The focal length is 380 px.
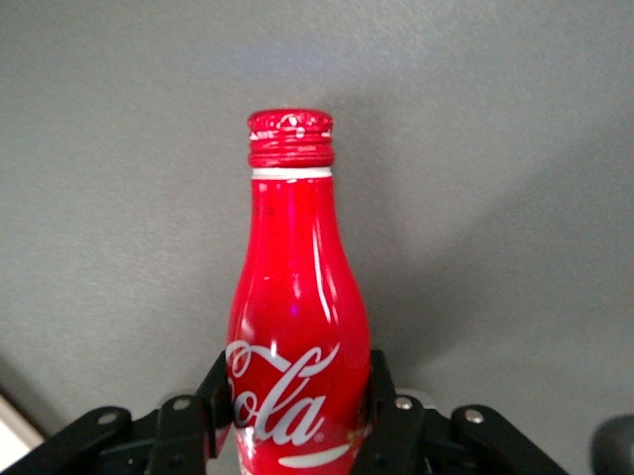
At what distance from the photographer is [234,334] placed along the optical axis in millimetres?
119

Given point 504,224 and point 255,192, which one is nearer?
point 255,192

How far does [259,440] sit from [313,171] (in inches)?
3.30

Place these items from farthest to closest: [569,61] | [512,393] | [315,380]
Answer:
[512,393] → [569,61] → [315,380]

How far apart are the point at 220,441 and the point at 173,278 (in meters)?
0.071

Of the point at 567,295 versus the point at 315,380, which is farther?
the point at 567,295

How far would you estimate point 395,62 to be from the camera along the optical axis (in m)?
0.143

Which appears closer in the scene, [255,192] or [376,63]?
[255,192]

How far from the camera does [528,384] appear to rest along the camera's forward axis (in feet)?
0.529

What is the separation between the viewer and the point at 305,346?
0.110 metres

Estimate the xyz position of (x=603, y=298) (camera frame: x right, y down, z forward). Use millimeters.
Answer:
(114, 24, 152)

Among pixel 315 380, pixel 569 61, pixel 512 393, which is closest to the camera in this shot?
pixel 315 380

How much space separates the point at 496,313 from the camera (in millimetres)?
157

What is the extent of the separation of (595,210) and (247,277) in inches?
5.29

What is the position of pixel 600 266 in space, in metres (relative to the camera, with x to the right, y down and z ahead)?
(0.111, 0.011, 0.150)

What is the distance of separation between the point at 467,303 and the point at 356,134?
0.270 feet

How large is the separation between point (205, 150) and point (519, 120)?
0.122m

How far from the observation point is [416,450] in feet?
0.274

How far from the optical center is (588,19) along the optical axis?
13.5 centimetres

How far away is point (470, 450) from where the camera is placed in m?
0.092

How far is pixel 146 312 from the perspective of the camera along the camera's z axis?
168 millimetres

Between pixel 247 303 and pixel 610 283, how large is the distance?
143mm

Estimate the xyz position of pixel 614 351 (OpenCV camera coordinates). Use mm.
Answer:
(121, 47, 156)
